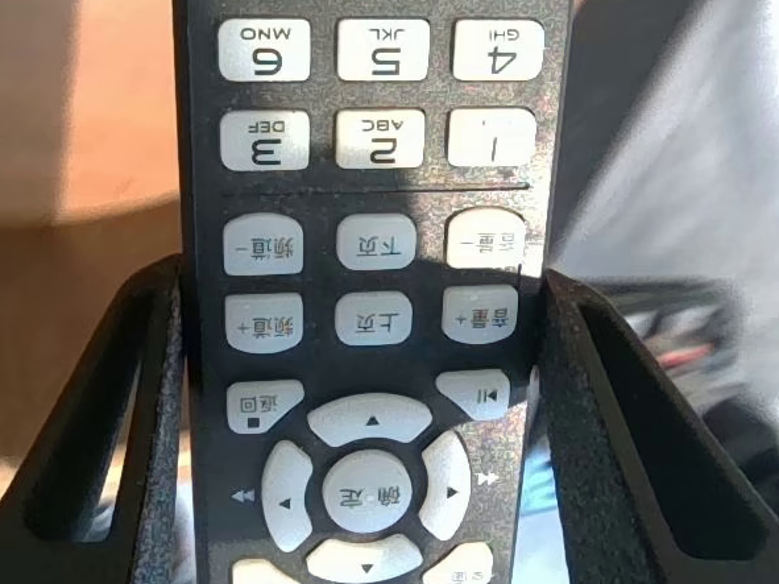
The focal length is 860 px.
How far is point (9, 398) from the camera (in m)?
0.23
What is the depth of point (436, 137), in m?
0.12
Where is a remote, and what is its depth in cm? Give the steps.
Pixel: (371, 136)
Edges: (185, 305), (538, 305)
Apparent span = 538 - 185 = 353 px
Actual span ≈ 5.2 cm
Distance = focal length × actual span / apparent span = 860 × 5.2 / 353 = 12.7 cm
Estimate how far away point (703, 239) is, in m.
0.54
